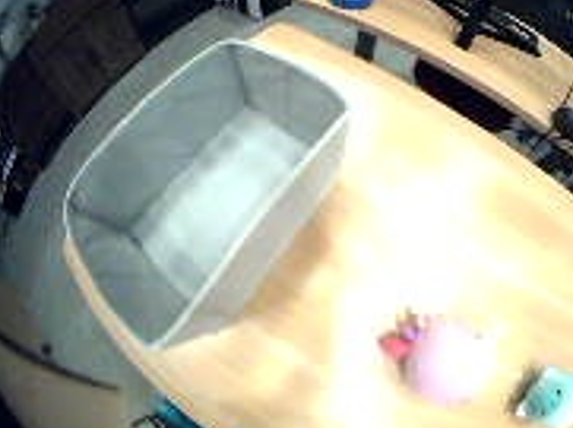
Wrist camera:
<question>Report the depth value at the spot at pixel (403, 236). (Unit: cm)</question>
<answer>35.4</answer>
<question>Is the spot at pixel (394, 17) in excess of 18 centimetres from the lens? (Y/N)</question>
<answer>Y</answer>
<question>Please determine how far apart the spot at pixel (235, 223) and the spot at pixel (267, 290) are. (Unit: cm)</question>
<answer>11.0</answer>
